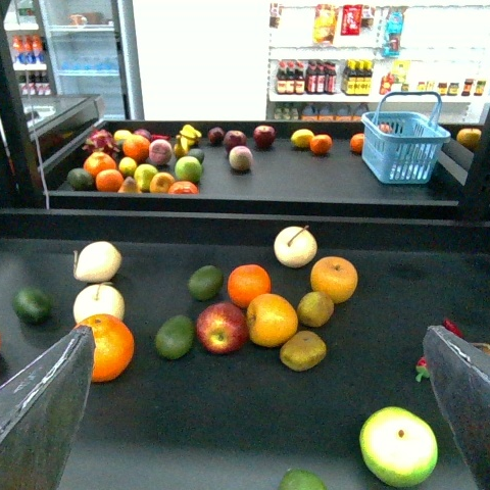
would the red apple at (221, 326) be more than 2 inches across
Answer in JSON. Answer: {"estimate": true}
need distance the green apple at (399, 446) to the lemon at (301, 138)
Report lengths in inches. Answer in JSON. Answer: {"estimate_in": 50.6}
